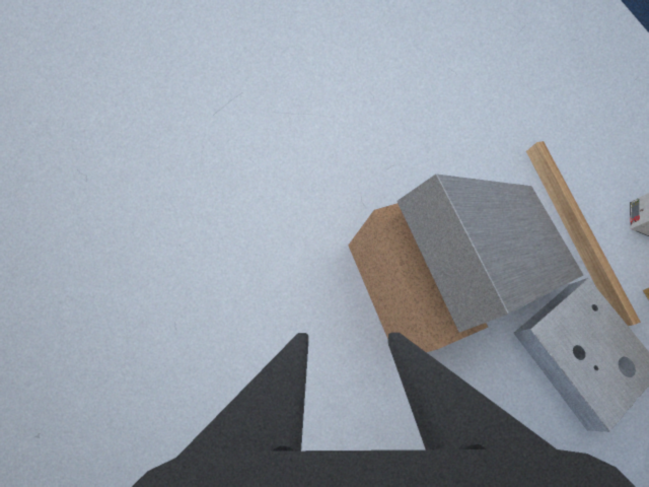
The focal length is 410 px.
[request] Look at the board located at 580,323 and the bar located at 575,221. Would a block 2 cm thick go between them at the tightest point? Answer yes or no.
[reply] no
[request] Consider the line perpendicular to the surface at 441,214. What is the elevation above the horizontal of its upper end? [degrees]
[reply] 29 degrees
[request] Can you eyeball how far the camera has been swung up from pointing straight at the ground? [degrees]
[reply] 25 degrees
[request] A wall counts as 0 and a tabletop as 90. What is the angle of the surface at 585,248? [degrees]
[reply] 1 degree
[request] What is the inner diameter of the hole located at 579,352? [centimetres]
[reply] 1 cm
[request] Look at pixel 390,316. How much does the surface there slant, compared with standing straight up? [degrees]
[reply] 0 degrees
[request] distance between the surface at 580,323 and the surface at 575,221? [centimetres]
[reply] 10 cm
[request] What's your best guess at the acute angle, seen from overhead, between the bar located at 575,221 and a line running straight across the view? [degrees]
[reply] 73 degrees
